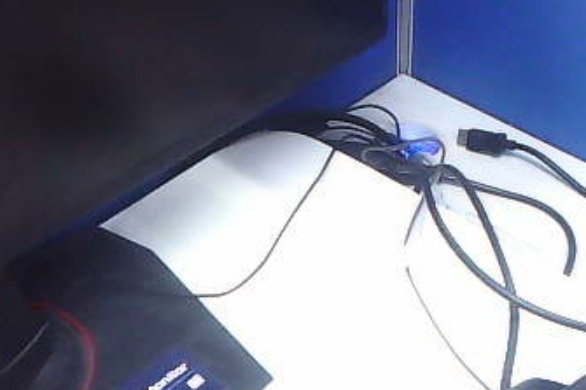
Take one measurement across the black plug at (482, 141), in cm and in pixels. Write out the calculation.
Physical size ≈ 5.4 cm
Edges: (459, 138), (515, 146)
Apparent size = √((515 - 459)² + (146 - 138)²) = 57 px
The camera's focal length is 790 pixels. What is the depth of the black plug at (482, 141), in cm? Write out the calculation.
Distance from the camera = focal length · physical size / apparent size = 790 · 5.4 / 57 = 74.8 cm
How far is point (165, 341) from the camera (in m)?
0.518
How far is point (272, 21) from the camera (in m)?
0.444
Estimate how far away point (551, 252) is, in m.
0.674
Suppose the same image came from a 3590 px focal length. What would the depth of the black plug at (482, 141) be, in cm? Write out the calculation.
Distance from the camera = focal length · physical size / apparent size = 3590 · 5.4 / 57 = 340.1 cm
